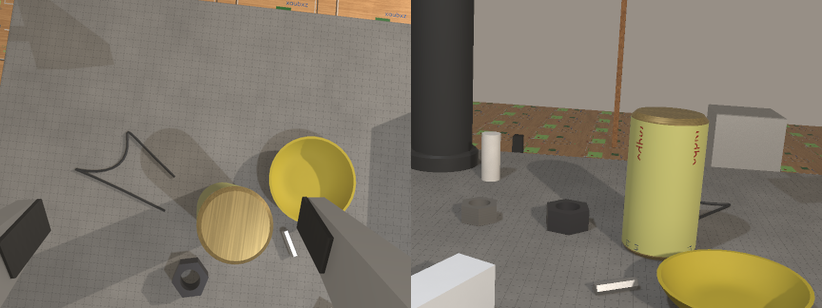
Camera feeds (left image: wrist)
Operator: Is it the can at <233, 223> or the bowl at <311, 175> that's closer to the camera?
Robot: can
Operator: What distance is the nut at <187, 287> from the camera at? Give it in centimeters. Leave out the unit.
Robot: 32.5
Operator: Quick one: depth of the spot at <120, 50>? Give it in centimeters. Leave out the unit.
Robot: 35.8
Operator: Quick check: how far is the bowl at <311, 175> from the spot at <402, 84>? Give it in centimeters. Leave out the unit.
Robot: 18.1
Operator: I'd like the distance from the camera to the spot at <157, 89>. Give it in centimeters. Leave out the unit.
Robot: 35.6
